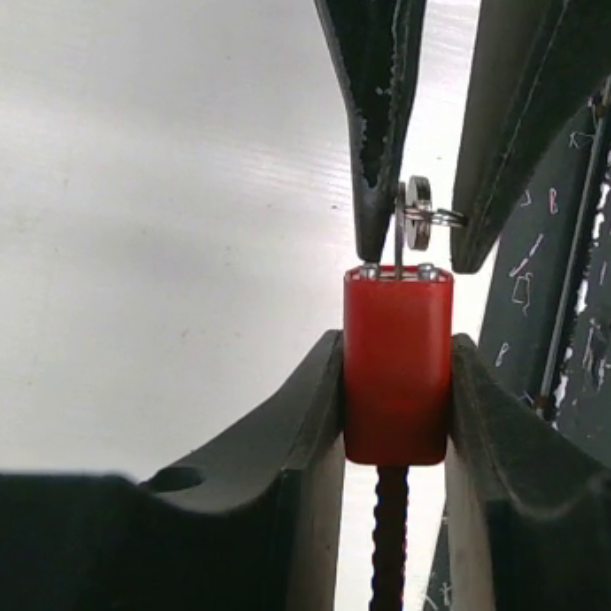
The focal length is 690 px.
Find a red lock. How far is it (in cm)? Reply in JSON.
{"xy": [397, 317], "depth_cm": 10.9}
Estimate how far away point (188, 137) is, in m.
0.30
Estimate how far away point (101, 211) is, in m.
0.29
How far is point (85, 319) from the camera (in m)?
0.30
